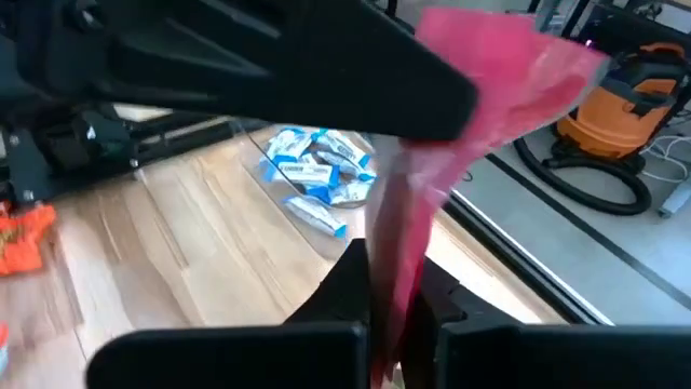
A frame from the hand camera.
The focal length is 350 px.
**What's the distance between the point at column 600, row 157 and the point at column 384, row 244?
A. 2.446 m
B. 1.185 m**
A.

**Tell me how far into the scene the pink candy at column 487, row 75 sits, measured from the camera.
A. 0.065 m
B. 0.117 m**
A.

**What is the distance between the point at column 219, row 265 and the pink candy at column 487, row 75, measured point to point?
A. 0.255 m
B. 0.371 m
C. 0.541 m
D. 0.175 m**
B.

**how far the point at column 445, row 22 from the point at column 411, row 62**
0.011 m

**What is the true 3D distance from the point at column 125, row 162 to the point at column 490, row 132?
A. 0.852 m
B. 1.509 m
C. 0.481 m
D. 2.672 m**
C.

**I want to know how far the point at column 490, row 132 is from the camera.
A. 0.068 m
B. 0.040 m**
A.

